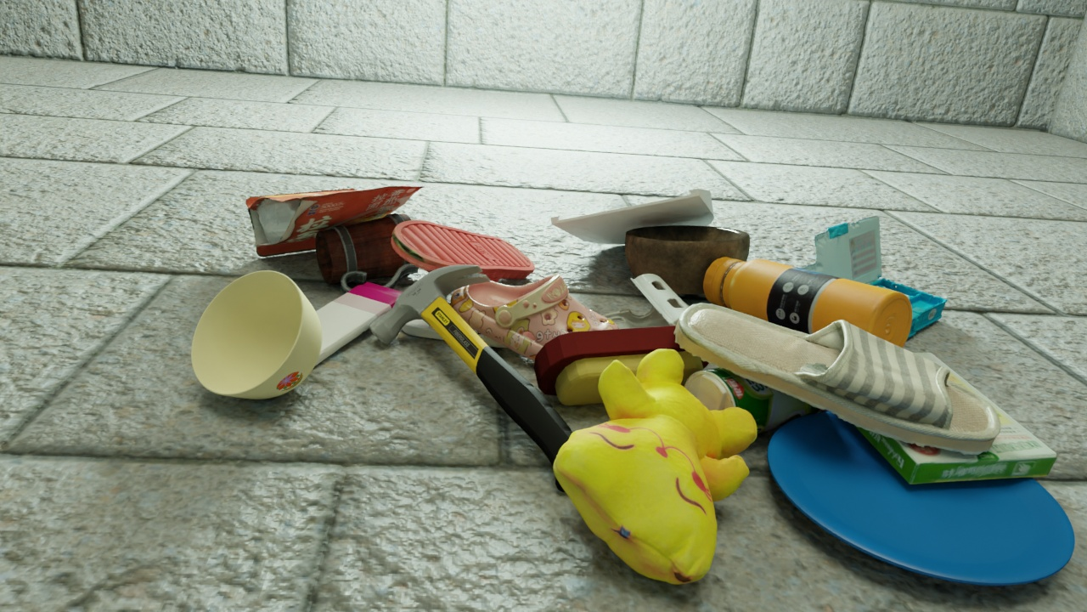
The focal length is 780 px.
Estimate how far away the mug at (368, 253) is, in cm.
97.2
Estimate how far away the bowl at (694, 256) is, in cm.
103.1
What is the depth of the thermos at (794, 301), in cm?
87.0
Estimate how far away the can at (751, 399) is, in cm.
71.4
